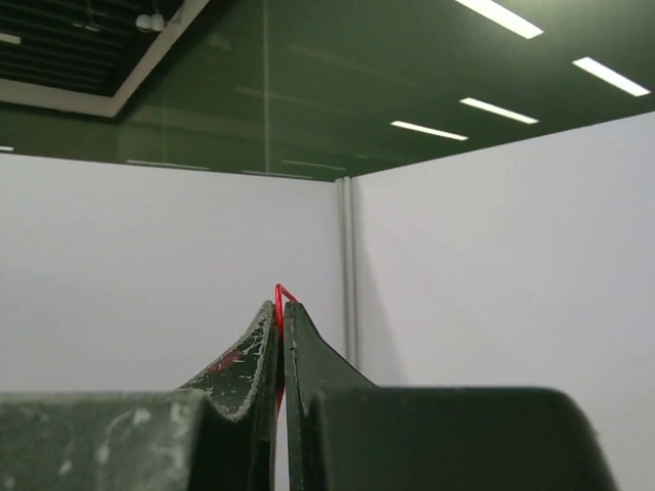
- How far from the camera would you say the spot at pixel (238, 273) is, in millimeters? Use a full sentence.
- The distance between the lens and the spot at pixel (238, 273) is 877mm.
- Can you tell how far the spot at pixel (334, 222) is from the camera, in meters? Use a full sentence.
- From the viewpoint of this photo, the spot at pixel (334, 222) is 1.029m away.
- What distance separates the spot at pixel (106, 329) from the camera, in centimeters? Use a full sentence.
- The spot at pixel (106, 329) appears at a camera distance of 72.3cm.
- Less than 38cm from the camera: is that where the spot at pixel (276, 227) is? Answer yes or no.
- no
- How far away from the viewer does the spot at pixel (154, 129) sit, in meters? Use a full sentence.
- Relative to the camera, the spot at pixel (154, 129) sits at a depth of 3.033m.
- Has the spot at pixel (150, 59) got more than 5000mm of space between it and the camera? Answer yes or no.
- no
